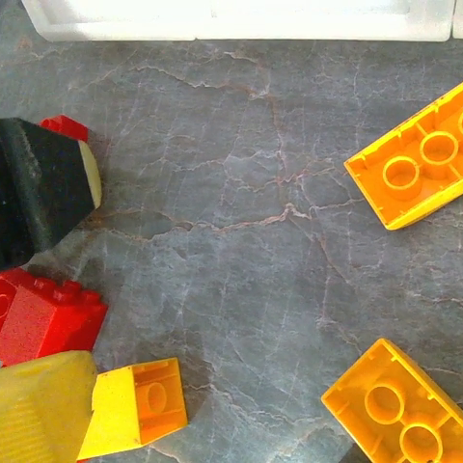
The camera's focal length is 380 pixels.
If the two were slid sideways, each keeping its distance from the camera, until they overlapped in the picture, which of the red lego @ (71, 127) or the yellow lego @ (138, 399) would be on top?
the yellow lego
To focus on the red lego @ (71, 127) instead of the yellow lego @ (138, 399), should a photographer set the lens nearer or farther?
farther
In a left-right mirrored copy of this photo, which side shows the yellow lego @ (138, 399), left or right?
right
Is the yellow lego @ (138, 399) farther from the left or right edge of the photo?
right
